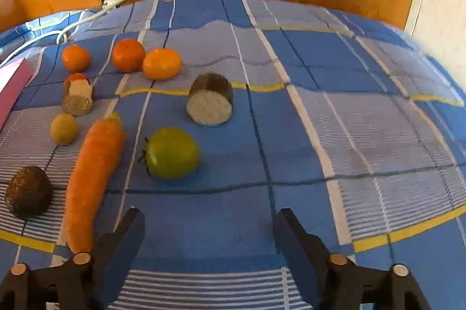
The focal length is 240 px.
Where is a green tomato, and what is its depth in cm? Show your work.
Location: (170, 152)
Opposite edges: (144, 153), (199, 153)
Apparent size = 199 − 144 = 55 px
Real size ≈ 3.4 cm
Distance from the camera = focal length × real size ÷ apparent size = 240 × 3.4 ÷ 55 = 14.8 cm
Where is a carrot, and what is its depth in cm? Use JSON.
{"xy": [100, 152], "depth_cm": 14.1}
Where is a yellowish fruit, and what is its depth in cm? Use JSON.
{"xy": [64, 127], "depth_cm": 16.9}
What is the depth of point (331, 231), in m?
0.12
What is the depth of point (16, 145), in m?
0.18
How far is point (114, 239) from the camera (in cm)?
8.8
